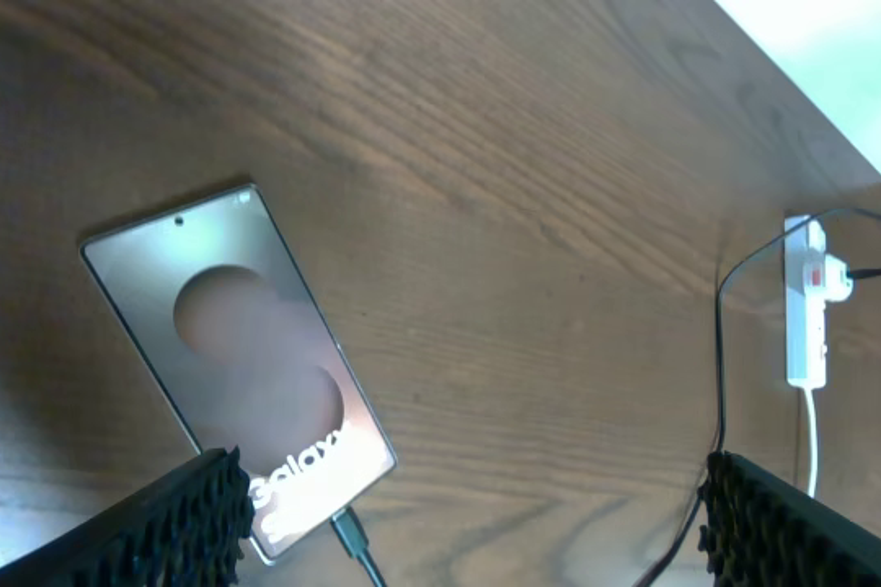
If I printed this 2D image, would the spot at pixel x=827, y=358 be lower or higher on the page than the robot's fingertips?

higher

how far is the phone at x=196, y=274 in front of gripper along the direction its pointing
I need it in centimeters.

14.1 cm

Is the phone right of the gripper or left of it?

left

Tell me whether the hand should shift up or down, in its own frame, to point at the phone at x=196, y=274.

down

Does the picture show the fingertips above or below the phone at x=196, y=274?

below

